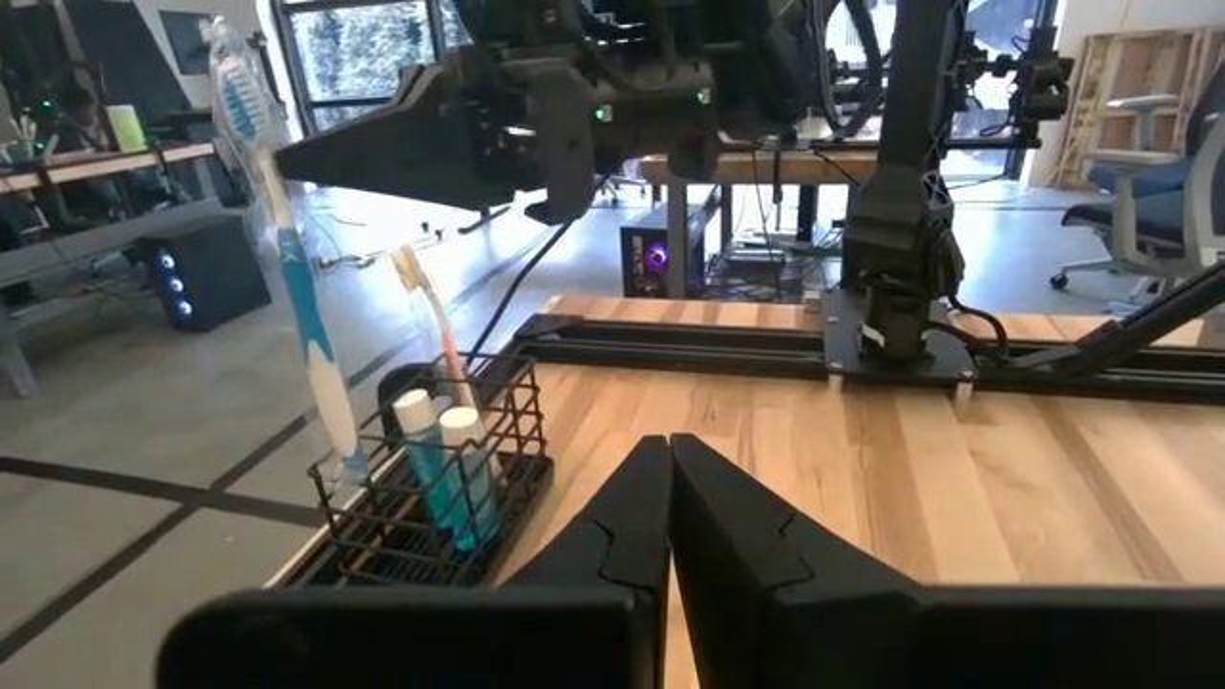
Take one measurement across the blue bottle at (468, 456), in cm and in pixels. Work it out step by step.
Physical size ≈ 8.7 cm
Edges: (461, 406), (480, 542)
Apparent size = √((480 - 461)² + (542 - 406)²) = 137 px
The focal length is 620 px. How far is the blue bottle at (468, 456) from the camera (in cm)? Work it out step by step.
Depth = focal length × physical size / apparent size = 620 × 8.7 / 137 = 39.4 cm
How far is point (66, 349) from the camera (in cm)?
304.6
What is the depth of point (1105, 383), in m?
0.506
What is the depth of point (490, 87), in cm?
25.8
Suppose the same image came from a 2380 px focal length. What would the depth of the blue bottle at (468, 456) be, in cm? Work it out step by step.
Depth = focal length × physical size / apparent size = 2380 × 8.7 / 137 = 151.1 cm
